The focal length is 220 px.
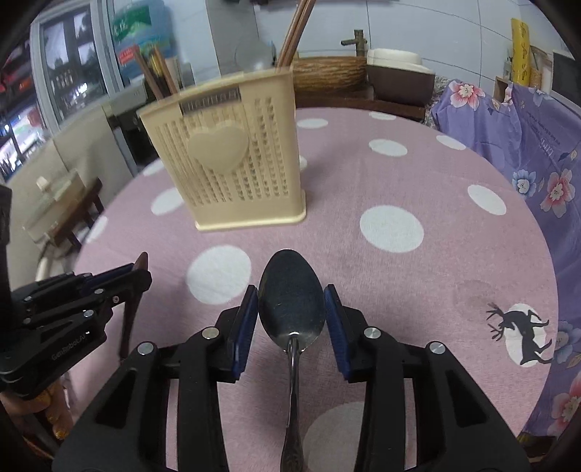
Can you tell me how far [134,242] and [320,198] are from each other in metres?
0.263

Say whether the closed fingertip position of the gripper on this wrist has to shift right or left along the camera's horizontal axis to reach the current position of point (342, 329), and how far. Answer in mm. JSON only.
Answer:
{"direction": "right", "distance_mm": 20}

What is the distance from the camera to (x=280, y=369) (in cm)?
14.0

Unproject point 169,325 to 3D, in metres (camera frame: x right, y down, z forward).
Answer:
(-0.112, 0.083, 0.171)

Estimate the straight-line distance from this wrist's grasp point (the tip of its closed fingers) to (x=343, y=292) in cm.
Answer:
6.5

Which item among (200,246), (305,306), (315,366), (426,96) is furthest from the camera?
(426,96)

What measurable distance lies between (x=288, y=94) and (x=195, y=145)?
0.090 meters

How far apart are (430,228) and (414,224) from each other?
1.9 centimetres

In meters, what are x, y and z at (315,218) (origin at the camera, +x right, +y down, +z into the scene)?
(0.027, -0.018, 0.243)

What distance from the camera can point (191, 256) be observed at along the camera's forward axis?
0.744 feet

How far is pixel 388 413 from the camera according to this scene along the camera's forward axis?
0.134ft

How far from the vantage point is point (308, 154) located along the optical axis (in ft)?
1.147

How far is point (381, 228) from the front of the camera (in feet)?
0.720

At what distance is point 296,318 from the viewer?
104mm

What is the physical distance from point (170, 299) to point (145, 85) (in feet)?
2.787

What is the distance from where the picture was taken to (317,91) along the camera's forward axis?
691 mm

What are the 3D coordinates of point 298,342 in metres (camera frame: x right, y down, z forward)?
(0.004, 0.052, 0.099)

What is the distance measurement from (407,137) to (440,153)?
7.9cm

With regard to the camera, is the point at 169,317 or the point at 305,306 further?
the point at 169,317

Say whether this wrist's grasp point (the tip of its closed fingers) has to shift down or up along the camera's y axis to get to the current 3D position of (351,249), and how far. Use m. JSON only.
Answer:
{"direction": "up", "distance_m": 0.022}

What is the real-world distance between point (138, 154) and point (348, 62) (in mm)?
1018

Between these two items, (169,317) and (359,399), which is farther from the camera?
(169,317)

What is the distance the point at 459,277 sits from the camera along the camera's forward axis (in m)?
0.163

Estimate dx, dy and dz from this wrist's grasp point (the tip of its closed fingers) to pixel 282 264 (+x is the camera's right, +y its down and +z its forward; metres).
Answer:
(-0.006, -0.019, 0.002)

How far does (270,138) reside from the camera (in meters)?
0.171

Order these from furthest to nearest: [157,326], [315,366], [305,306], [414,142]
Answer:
[414,142] → [157,326] → [315,366] → [305,306]

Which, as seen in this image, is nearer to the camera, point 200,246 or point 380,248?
point 380,248
